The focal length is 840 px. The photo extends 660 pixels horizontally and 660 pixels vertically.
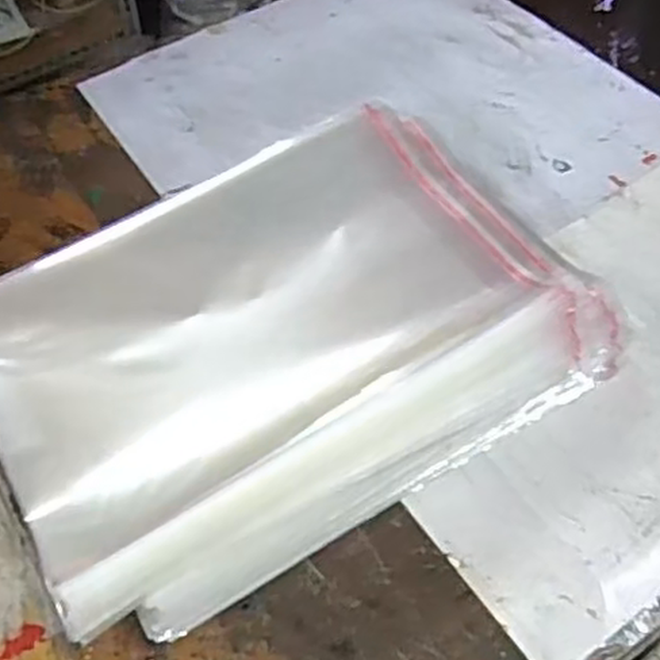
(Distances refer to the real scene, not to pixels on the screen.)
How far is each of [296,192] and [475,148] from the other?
8.31 inches

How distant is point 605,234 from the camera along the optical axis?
720 millimetres

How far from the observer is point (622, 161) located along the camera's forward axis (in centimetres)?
77.0

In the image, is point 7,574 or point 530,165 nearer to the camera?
point 7,574

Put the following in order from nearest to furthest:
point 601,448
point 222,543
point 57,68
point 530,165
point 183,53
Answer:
point 222,543
point 601,448
point 530,165
point 183,53
point 57,68

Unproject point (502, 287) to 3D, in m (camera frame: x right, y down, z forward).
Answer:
(0.124, -0.031, 0.603)

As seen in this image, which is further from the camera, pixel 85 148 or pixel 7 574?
pixel 85 148

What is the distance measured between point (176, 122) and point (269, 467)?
43.7 centimetres

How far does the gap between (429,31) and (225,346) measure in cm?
50.0

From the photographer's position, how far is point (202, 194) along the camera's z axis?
0.670 m

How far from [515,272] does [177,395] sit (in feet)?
0.844

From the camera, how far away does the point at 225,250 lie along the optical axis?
25.22 inches

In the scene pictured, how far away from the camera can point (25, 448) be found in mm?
547

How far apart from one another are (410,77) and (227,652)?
0.581 meters

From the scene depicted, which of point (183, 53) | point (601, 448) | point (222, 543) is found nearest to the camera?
point (222, 543)

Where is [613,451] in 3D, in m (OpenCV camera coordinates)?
(0.199, 0.084, 0.597)

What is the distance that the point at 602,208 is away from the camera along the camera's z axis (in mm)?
737

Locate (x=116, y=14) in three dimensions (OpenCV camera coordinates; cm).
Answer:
(-42.9, -63.7, 165.0)

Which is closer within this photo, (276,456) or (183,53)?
(276,456)

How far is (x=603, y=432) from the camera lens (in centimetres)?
60.4

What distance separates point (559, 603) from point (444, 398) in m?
0.148

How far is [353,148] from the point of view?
68.8 centimetres

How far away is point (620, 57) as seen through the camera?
6.254ft
